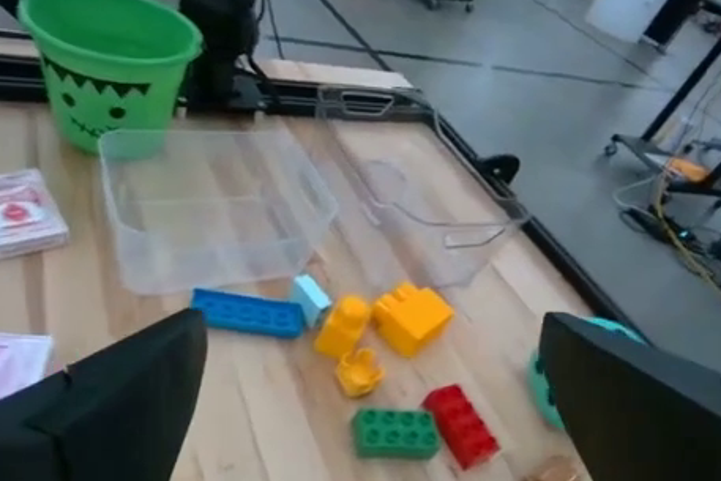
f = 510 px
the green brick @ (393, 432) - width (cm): 3.4
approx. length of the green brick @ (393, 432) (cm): 6.7
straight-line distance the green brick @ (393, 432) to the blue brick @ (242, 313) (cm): 16.3
